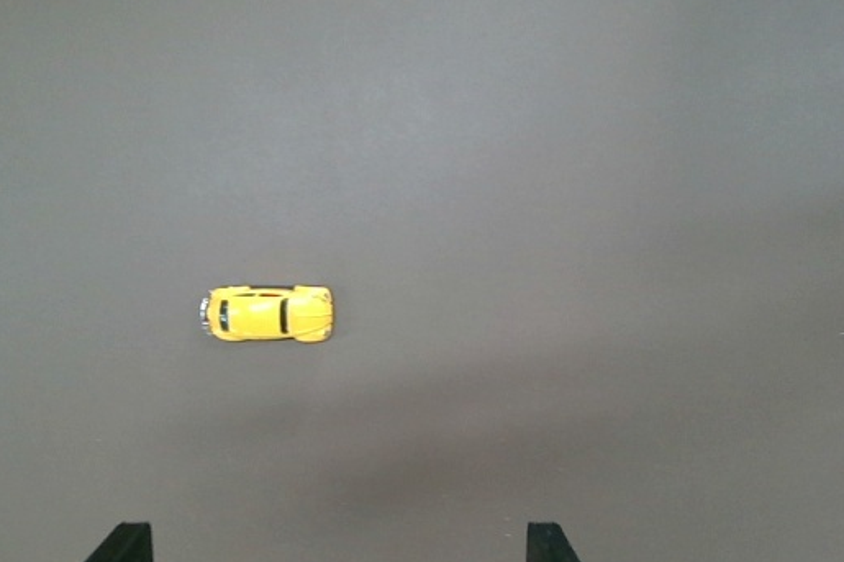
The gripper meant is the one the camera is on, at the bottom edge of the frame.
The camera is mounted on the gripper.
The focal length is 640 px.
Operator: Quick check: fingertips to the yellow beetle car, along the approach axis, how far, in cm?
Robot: 35.9 centimeters.
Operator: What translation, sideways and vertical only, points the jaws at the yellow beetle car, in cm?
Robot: 10.9 centimeters left / 1.6 centimeters up.
